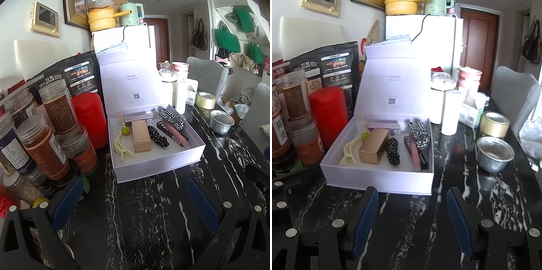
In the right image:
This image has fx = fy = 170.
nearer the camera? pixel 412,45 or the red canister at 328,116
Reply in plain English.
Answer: The red canister at 328,116, it seems.
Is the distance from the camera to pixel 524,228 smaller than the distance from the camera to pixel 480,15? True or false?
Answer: true
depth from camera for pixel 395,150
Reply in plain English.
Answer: 39 cm.
